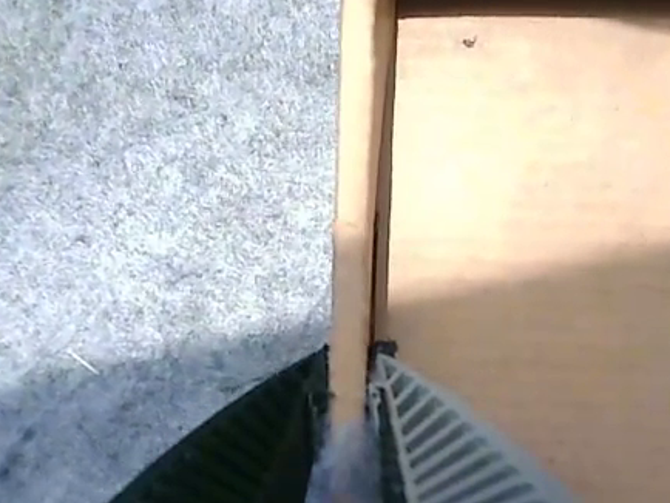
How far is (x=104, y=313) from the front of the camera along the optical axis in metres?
0.152

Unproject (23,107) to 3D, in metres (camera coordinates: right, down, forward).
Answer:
(-0.068, -0.032, 0.156)

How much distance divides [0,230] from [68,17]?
4.9 centimetres

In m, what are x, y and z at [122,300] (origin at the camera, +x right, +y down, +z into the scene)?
(-0.046, 0.011, 0.152)

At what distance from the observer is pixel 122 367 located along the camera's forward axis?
0.152 meters

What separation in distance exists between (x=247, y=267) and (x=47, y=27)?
6.9 cm

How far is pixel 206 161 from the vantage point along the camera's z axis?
0.152 m

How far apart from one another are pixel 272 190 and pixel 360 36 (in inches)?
1.80

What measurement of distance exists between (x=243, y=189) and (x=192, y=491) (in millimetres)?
72

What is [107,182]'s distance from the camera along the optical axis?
154 millimetres

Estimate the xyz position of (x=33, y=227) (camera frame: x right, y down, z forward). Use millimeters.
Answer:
(-66, -5, 154)

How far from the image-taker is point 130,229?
6.01 inches

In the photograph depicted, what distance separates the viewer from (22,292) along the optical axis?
0.505ft

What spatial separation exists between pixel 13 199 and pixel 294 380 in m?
0.078

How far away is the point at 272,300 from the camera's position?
0.150 metres

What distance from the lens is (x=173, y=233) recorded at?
0.499 feet

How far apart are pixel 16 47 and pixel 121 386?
7.8 cm

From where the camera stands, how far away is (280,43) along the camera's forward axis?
0.152 metres
